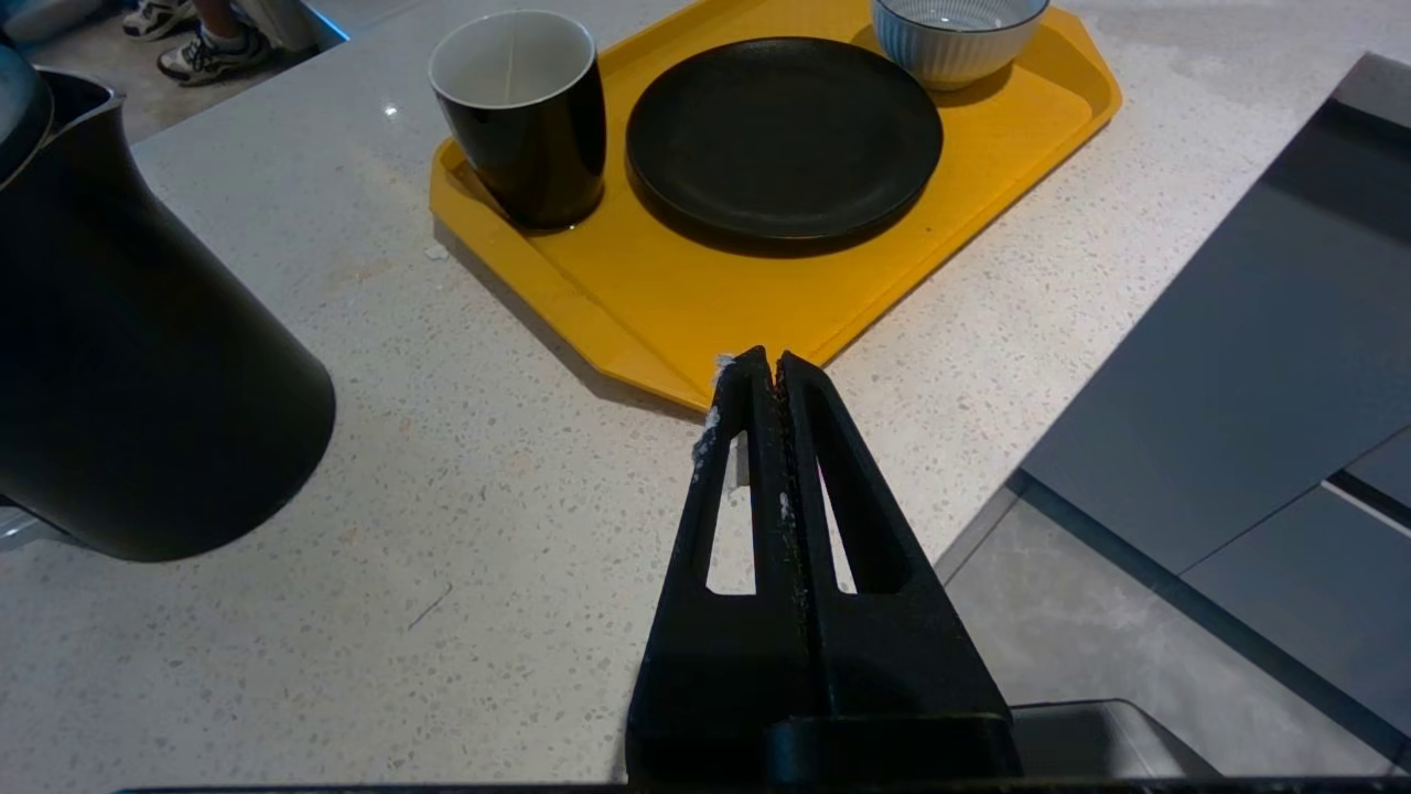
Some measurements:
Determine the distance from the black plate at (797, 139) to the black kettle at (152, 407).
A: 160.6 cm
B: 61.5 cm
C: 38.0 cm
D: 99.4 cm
C
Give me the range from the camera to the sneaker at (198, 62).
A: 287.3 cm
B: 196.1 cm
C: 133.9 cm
B
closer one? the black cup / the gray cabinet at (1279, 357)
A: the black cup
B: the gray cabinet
A
